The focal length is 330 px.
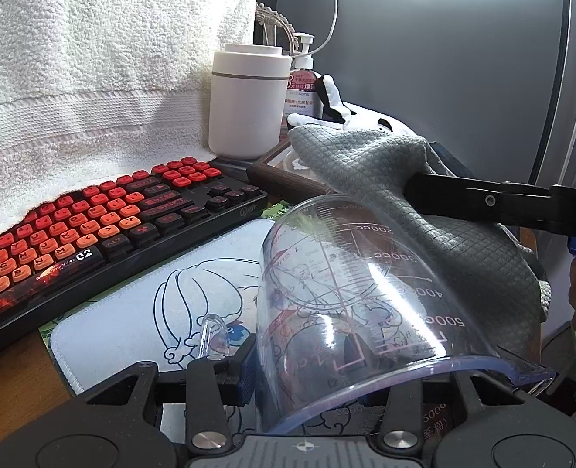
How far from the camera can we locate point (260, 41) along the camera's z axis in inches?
18.50

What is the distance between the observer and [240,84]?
1.084 ft

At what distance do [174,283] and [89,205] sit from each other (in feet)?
0.393

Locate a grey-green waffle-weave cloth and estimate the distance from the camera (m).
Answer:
(398, 192), 0.137 m

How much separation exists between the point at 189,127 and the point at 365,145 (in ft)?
0.995

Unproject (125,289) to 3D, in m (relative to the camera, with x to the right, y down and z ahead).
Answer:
(-0.110, 0.035, 0.197)

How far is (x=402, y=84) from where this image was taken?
227.6 centimetres

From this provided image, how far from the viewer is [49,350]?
0.144 metres

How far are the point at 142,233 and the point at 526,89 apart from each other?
2291 mm

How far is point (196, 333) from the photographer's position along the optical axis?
0.172 m

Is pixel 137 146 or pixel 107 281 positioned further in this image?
pixel 137 146

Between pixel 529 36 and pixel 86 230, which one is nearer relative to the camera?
pixel 86 230

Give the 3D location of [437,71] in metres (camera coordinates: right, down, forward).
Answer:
(1.052, -1.213, 1.967)

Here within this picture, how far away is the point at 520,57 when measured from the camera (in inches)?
57.24

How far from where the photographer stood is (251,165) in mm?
364

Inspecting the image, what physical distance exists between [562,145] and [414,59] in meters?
1.249

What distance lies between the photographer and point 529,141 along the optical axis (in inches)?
64.72

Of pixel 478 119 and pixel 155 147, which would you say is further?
pixel 478 119
